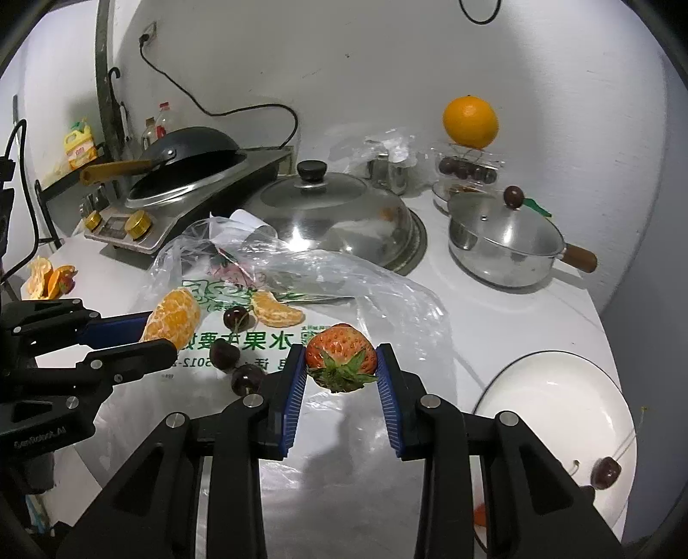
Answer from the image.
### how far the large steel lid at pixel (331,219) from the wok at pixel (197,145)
The large steel lid at pixel (331,219) and the wok at pixel (197,145) are 0.389 m apart.

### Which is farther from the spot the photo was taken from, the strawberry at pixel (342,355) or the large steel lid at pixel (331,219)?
Between the strawberry at pixel (342,355) and the large steel lid at pixel (331,219), the more distant from the lens is the large steel lid.

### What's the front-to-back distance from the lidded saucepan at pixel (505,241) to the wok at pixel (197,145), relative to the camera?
Subtracting the depth of the lidded saucepan at pixel (505,241) from that of the wok at pixel (197,145) gives 0.194 m.

